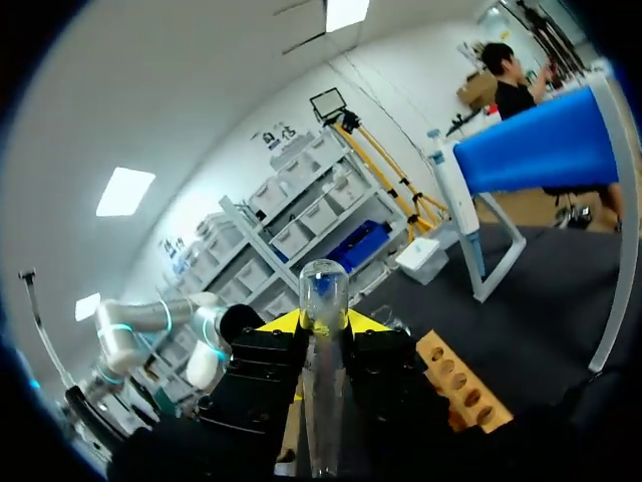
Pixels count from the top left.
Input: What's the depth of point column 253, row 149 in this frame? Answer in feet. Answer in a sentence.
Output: The camera is 7.4 feet from point column 253, row 149.
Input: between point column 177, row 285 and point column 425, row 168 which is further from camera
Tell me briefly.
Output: Point column 425, row 168, by depth.
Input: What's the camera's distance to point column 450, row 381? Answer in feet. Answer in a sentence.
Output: The camera is 0.5 feet from point column 450, row 381.
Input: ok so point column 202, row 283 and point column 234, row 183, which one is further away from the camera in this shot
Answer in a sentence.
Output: Point column 234, row 183 is further.
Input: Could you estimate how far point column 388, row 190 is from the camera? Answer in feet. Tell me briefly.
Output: Close to 5.5 feet.
